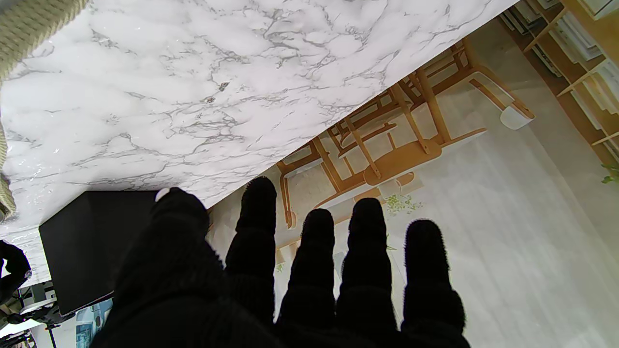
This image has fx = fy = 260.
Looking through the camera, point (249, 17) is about 20.9 cm away.
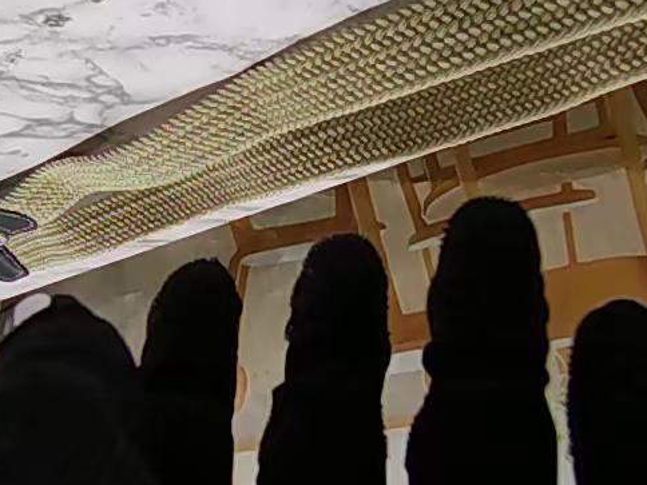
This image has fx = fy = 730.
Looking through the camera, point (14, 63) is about 27.7 cm away.
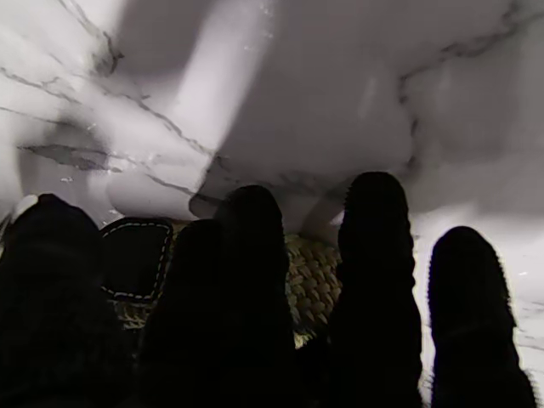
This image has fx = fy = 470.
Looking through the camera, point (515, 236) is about 13.7 cm away.
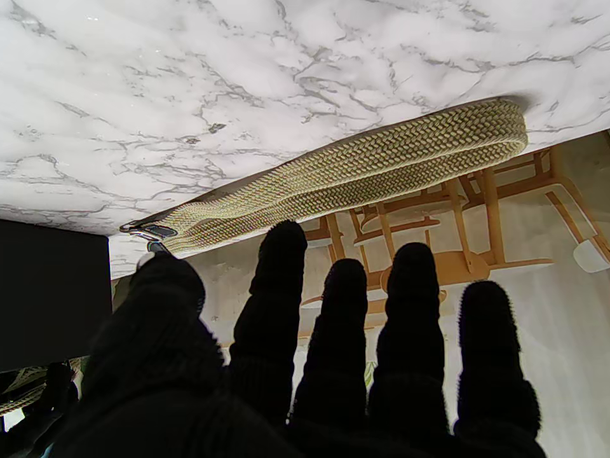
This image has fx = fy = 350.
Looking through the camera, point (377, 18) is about 17.1 cm away.
